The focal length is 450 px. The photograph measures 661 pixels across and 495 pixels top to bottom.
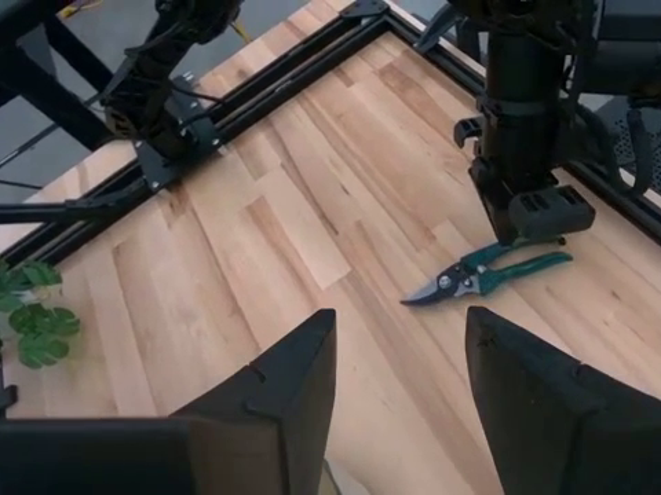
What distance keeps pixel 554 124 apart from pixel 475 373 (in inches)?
12.25

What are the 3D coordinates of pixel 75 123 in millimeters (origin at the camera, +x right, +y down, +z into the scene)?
(-588, -288, 1073)

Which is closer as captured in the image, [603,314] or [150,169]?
[603,314]

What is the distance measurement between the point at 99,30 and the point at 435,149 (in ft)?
9.538

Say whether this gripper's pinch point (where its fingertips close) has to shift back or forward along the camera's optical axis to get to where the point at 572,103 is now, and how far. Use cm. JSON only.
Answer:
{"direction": "forward", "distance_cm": 21.6}

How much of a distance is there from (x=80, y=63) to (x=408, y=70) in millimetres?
1251

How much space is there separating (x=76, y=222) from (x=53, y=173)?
1931 mm

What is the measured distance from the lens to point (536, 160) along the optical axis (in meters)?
0.354

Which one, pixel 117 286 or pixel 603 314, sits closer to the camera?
pixel 603 314

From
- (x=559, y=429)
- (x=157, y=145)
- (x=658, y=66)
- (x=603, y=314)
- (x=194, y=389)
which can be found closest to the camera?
(x=559, y=429)

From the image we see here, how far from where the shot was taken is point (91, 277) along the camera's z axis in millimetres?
654

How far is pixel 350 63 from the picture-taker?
664 mm

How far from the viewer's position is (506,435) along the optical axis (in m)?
0.081

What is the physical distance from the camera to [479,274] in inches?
17.26

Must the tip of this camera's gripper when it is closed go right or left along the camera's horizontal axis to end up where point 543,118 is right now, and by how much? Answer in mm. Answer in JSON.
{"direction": "right", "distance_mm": 146}

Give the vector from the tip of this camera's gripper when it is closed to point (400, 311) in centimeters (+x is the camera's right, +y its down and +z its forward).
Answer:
(5.5, 4.7, 35.3)

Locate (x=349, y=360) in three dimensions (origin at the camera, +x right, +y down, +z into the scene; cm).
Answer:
(2.0, 11.6, 45.7)

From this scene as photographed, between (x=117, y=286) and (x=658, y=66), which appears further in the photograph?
(x=117, y=286)

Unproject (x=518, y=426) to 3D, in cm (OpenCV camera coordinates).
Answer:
(3.3, 3.2, 7.6)

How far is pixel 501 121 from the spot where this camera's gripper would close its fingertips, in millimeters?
284

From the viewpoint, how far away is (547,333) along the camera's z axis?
39.8 cm

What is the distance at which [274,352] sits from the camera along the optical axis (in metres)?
0.080

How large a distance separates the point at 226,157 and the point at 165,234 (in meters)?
0.140

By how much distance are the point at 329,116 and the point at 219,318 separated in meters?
0.312

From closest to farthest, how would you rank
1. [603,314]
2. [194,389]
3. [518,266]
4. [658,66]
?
1. [658,66]
2. [603,314]
3. [518,266]
4. [194,389]

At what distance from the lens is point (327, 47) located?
0.688 metres

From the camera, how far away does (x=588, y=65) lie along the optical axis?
29.1cm
